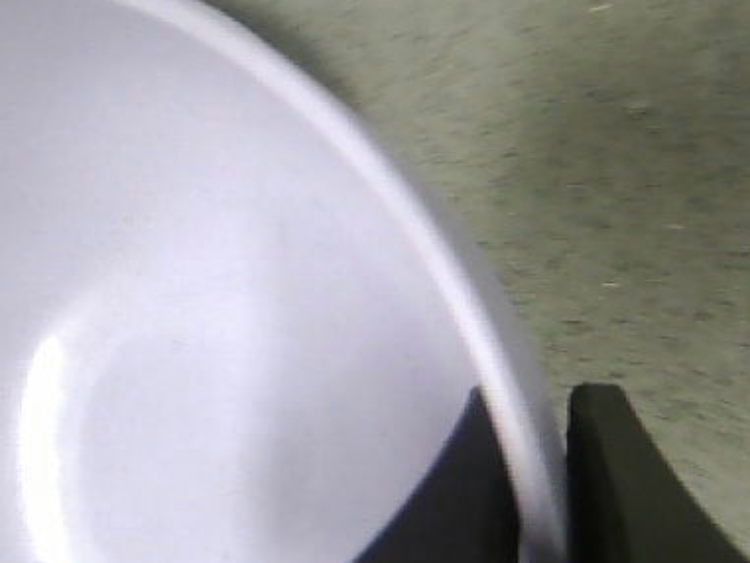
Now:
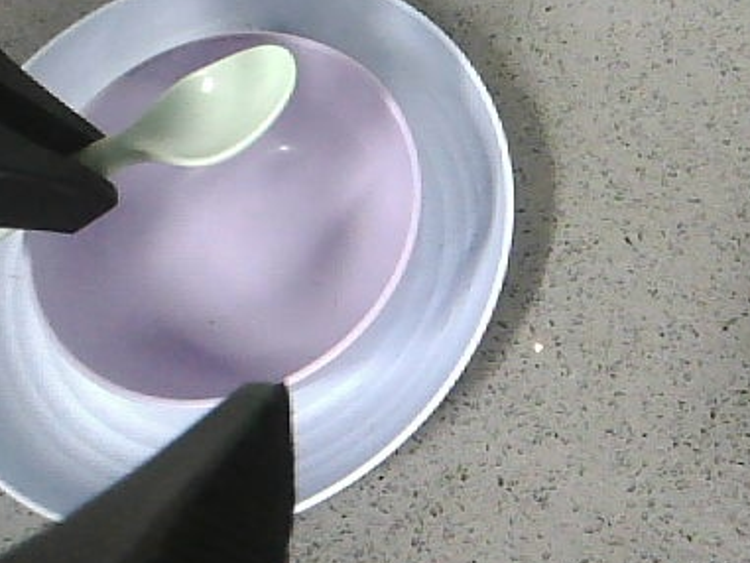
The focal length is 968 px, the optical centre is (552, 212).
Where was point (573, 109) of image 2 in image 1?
[384, 84]
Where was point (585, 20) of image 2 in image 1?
[384, 1]
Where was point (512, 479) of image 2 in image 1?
hidden
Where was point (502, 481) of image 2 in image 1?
hidden
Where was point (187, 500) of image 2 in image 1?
on the gripper
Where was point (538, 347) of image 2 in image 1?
hidden
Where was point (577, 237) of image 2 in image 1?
hidden
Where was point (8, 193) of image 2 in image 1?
moved
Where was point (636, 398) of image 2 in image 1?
hidden
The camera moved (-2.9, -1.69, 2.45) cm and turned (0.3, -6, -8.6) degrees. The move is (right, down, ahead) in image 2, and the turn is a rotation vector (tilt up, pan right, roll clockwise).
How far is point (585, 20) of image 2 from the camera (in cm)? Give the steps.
In image 1: (384, 1)
Lens distortion: small
With the camera's turn undone = (384, 1) rotated by (-0.3, 6, 8.6) degrees = (519, -6)
Shift in x = 519 − 585 = -66 px
Pixels from centre = 519 − 552 = -33 px
Depth = (focal length × move right − pixels from centre × move ahead) ÷ shift = (968 × (-2.9) − (-33) × 2.45) ÷ (-66) = (-2807.2 − (-80.85)) ÷ (-66) = -2726.35 ÷ (-66) = 41.3 cm
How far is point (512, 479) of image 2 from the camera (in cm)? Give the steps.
In image 1: hidden, so can't triangulate
Depth by eye ≈ 34.2 cm
